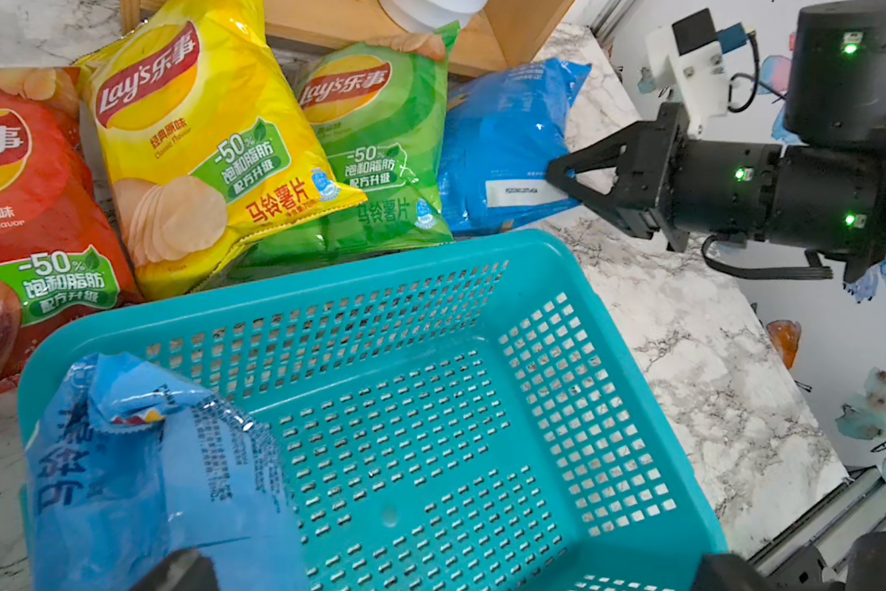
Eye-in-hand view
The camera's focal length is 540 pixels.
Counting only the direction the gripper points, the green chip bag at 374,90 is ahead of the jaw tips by 35.6 cm.
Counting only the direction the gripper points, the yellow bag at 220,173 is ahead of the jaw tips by 25.0 cm.
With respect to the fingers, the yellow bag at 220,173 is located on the left.
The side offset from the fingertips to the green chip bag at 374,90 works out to 5.9 cm to the left.
